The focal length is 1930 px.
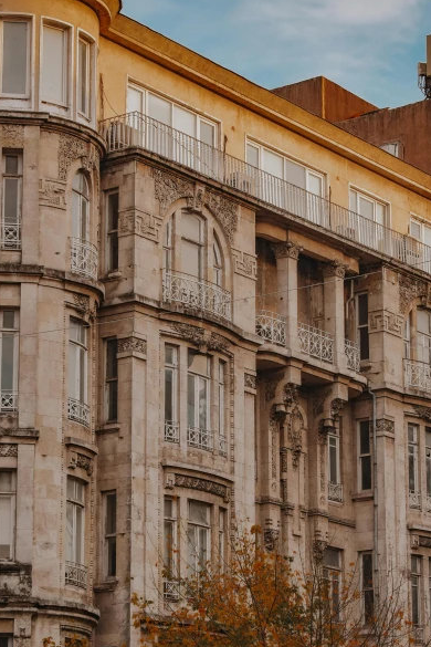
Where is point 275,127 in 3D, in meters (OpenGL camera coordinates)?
(1.96, 6.37, -63.00)

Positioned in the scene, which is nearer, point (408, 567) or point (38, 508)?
point (38, 508)

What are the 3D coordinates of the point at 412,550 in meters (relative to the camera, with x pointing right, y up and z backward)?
(6.33, -7.27, -61.87)

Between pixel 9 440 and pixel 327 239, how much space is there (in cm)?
1609

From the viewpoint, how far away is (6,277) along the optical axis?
51.3 m

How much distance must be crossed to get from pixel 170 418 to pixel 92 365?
2805 millimetres

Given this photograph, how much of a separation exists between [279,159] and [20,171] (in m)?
12.9

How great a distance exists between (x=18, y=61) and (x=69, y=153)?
2930 mm

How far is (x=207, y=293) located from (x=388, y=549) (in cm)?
1091

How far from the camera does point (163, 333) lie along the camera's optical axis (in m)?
54.4

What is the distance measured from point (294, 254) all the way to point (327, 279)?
2.26m

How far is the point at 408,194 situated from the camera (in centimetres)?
6894

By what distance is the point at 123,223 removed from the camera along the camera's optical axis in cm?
5470

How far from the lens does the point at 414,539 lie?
62.0 metres

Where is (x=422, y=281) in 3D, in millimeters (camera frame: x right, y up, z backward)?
(7063, 1431, -65829)

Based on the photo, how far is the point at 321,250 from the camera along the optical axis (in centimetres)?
6216

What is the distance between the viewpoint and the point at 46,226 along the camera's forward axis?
5218cm

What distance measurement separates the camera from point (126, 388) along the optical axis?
5312cm

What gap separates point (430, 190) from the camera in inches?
2742
